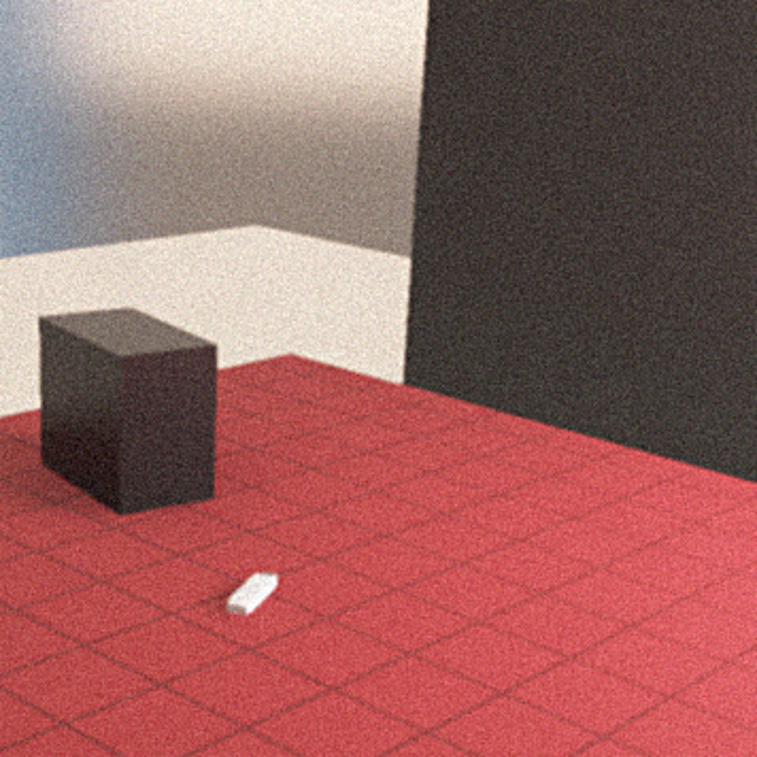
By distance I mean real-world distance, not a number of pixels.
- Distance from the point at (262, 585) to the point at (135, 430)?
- 136 millimetres.
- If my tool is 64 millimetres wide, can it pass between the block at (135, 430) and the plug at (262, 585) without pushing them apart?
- Yes.
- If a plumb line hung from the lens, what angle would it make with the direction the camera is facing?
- 75 deg.
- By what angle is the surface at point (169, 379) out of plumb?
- 0 deg.
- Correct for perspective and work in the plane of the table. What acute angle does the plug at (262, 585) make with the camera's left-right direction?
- 74 deg.
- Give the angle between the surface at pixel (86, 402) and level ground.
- 90 deg.
